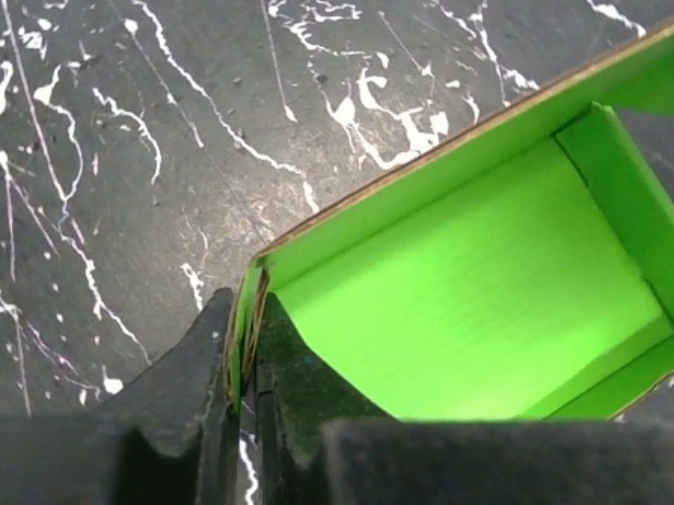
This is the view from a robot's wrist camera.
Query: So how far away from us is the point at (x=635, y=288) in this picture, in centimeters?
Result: Roughly 23.2 cm from the viewpoint.
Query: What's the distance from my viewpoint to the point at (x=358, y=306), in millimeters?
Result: Depth: 215 mm.
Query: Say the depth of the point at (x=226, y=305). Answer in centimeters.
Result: It's roughly 13.3 cm from the lens.
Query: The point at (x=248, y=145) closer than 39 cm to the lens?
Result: yes
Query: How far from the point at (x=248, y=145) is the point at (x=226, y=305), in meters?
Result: Roughly 0.106 m in a straight line.
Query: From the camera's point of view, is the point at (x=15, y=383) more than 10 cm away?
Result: yes
